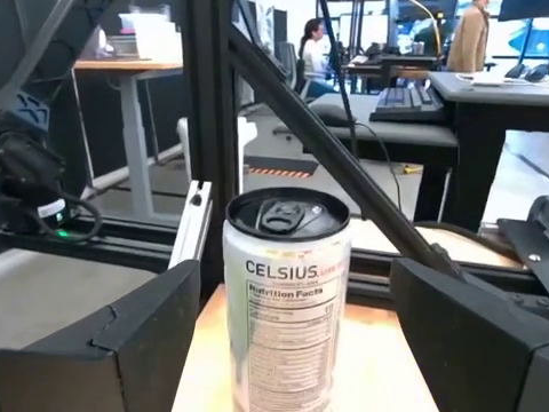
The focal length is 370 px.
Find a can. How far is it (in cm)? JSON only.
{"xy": [286, 242], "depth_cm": 14.2}
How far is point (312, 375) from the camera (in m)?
0.168
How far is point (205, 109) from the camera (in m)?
0.305
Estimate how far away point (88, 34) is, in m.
0.425
